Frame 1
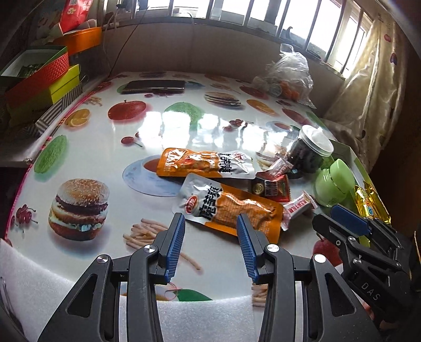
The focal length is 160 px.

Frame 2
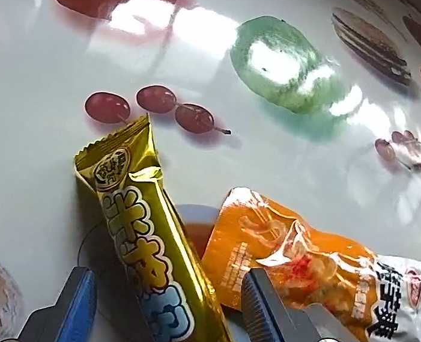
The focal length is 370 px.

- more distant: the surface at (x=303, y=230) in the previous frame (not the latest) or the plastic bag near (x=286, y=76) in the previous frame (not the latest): the plastic bag near (x=286, y=76) in the previous frame (not the latest)
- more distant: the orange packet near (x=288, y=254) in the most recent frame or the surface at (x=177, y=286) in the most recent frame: the orange packet near (x=288, y=254) in the most recent frame
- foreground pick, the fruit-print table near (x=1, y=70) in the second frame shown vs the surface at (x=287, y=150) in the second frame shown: the fruit-print table near (x=1, y=70) in the second frame shown
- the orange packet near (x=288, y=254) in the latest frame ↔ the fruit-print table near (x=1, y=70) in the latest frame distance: 15.5 cm
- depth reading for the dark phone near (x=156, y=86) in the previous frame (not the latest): 35.1 cm
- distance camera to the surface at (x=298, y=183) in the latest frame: 18.3 cm
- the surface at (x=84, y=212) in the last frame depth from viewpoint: 13.6 cm
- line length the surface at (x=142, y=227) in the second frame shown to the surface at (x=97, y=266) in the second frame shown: 2.8 cm
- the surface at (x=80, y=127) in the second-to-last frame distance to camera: 22.9 cm
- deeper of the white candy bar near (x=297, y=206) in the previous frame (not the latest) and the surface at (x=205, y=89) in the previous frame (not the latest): the surface at (x=205, y=89) in the previous frame (not the latest)
